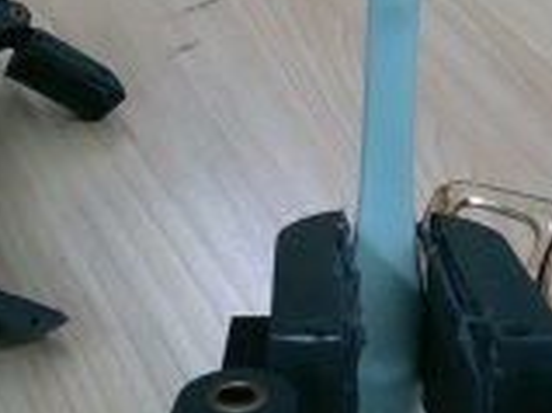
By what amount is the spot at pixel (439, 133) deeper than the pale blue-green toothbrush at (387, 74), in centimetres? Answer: 19.6cm
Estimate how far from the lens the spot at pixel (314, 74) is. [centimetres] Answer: 31.3cm
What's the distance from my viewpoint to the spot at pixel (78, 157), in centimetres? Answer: 29.7cm
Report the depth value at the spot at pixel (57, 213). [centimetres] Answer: 28.3cm
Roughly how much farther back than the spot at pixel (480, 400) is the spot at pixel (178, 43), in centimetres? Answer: 25.4cm
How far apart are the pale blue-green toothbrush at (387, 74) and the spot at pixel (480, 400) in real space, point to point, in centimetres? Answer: 4.3cm
